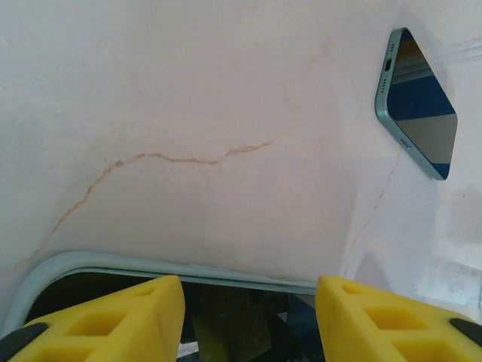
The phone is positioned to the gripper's right.
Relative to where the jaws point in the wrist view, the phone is 24 mm up.
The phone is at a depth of 224 mm.
